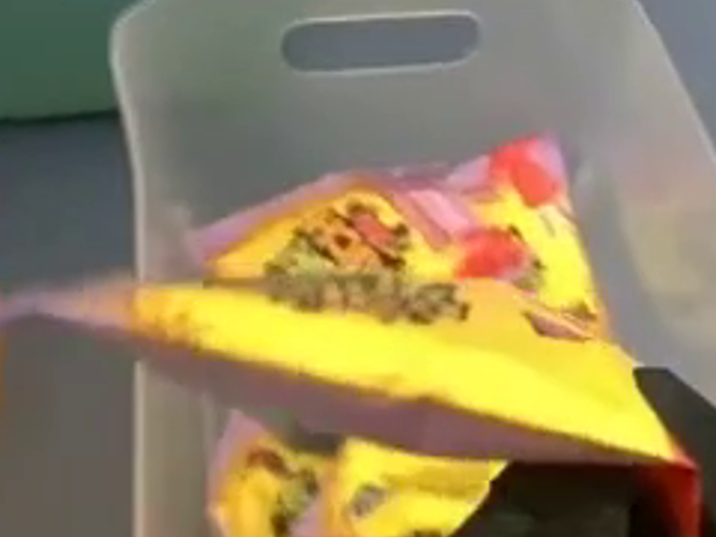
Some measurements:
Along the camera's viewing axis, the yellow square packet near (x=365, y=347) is 94 mm out.
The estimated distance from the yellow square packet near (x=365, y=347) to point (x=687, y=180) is 164 mm.
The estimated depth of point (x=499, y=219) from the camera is 290 mm.
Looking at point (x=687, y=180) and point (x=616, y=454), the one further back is point (x=687, y=180).
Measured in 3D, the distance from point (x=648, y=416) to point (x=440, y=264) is 182 mm.
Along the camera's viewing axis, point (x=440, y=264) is 268 mm out.
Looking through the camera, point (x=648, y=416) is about 87 mm away.
